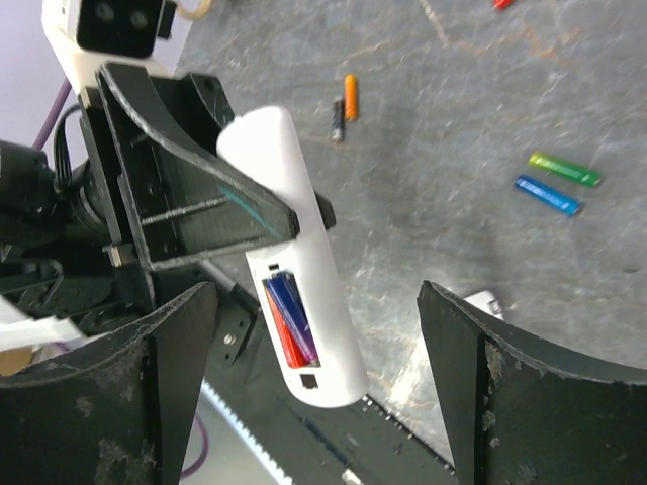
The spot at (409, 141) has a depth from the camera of 33.7 cm.
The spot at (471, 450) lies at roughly 10.0 cm from the camera.
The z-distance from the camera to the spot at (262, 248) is 16.8 cm.
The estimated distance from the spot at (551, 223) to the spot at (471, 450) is 21.5 cm.
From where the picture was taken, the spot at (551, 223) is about 26.7 cm away.
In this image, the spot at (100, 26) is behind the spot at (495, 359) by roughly 10.9 cm.
